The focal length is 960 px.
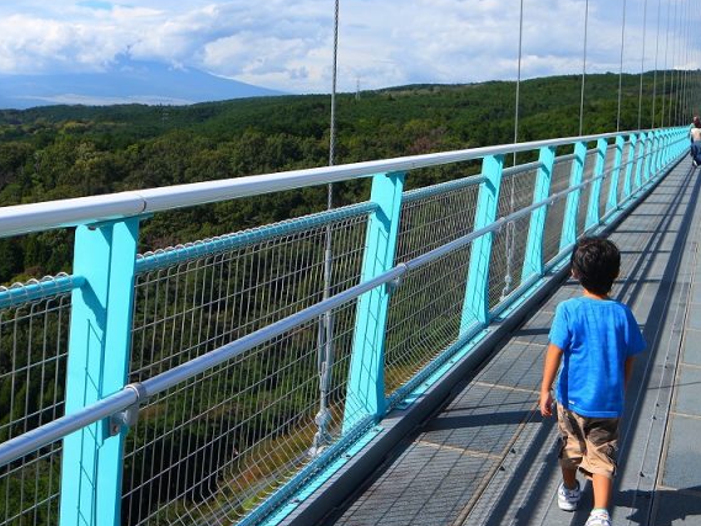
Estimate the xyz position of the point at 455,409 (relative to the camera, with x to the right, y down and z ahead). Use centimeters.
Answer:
(49, 69, 461)

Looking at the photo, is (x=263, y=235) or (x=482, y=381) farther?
(x=482, y=381)

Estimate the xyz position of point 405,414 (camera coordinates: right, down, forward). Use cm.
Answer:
(23, 65, 419)

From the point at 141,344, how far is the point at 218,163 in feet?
57.8

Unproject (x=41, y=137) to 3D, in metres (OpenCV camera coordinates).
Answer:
(-5.86, -2.37, 17.81)

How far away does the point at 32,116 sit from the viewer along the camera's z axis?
2830cm

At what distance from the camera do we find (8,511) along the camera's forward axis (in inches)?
79.0

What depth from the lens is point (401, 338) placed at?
453cm

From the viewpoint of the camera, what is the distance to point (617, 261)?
3260mm

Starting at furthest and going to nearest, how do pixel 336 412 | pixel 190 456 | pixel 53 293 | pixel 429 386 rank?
pixel 429 386 > pixel 336 412 > pixel 190 456 > pixel 53 293

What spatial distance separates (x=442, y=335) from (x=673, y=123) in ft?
225

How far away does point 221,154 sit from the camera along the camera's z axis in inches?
816

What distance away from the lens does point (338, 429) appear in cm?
380

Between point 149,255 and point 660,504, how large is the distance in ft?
7.33

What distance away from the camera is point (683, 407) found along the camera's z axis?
4.82 meters

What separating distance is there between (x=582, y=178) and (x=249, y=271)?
7520mm

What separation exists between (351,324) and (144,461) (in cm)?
156

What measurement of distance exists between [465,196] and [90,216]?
3.61m

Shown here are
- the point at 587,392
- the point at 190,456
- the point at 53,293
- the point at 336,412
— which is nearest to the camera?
the point at 53,293

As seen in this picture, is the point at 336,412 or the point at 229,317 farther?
the point at 336,412

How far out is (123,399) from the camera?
83.8 inches

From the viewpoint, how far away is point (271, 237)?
118 inches

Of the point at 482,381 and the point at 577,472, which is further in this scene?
the point at 482,381
